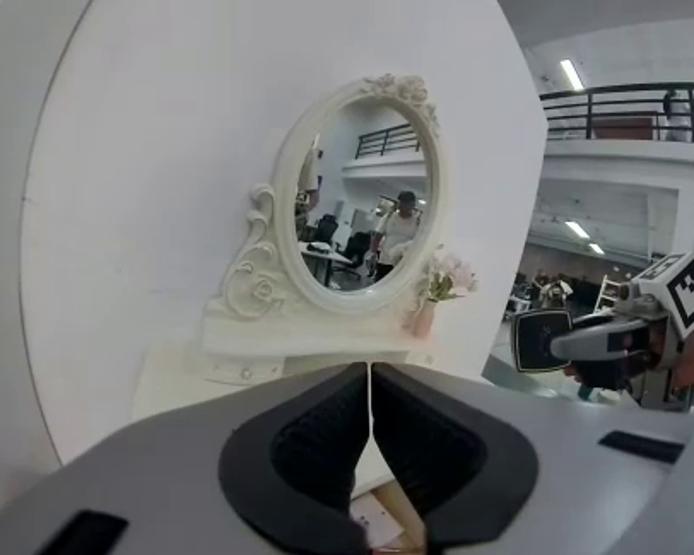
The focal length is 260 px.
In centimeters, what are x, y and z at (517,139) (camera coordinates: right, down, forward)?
(79.5, -63.2, 94.9)

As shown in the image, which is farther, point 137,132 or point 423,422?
point 137,132

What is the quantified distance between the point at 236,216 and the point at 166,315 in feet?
0.946

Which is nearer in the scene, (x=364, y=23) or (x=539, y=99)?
(x=364, y=23)

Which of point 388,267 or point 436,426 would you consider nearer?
point 436,426

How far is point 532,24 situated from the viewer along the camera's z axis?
241.3cm

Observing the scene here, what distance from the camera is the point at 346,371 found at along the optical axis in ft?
0.359

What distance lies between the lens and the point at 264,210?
555 millimetres

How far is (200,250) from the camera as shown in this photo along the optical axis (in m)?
0.549

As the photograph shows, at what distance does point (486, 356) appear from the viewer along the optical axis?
1325 millimetres

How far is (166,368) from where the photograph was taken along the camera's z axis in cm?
50.1

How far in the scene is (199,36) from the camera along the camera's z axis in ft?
1.242

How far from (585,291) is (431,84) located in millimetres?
7492

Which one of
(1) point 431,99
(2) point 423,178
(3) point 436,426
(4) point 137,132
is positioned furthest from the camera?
(2) point 423,178

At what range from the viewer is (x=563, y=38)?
7.462 feet

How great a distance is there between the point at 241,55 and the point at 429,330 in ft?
3.064

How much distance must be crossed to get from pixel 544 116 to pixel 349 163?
1349mm

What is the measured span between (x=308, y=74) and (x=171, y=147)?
0.357 meters

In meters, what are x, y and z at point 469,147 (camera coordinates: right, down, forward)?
(0.442, -0.465, 0.798)

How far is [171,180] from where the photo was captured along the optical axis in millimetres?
474

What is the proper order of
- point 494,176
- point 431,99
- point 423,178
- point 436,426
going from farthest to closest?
point 494,176
point 423,178
point 431,99
point 436,426

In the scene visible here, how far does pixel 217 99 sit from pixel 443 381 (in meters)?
0.637

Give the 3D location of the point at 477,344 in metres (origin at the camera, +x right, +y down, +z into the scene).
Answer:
(0.651, 0.354, 1.216)
